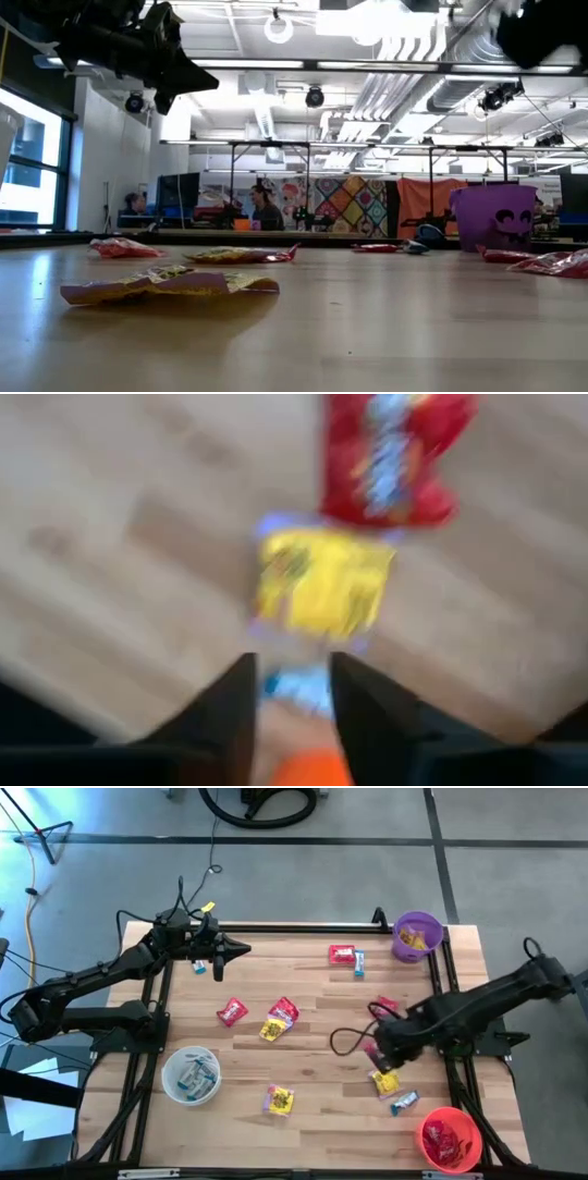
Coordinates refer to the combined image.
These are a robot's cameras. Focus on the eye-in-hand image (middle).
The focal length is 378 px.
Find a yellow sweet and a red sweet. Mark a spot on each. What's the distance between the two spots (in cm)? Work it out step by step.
Yellow sweet: at (323, 586), depth ≈ 22.9 cm
Red sweet: at (389, 452), depth ≈ 18.1 cm
Difference in the image plane ≈ 6.7 cm
Depth difference = 22.9 - 18.1 = 4.8 cm
Straight-line distance = √(difference in the image plane² + depth difference²) = √(6.7² + 4.8²) = 8.2 cm
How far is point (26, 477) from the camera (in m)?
0.250
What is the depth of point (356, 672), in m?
0.089
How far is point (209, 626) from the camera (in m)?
0.270
